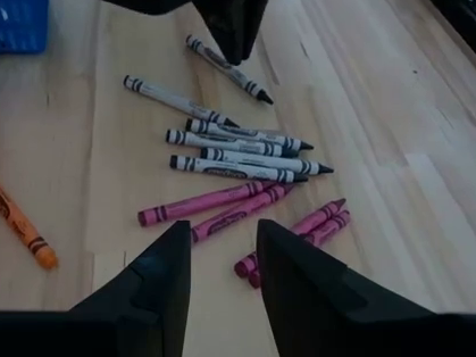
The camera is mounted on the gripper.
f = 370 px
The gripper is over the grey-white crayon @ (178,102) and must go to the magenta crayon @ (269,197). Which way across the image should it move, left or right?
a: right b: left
a
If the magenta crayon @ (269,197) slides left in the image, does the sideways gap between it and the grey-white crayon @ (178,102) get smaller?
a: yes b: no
a
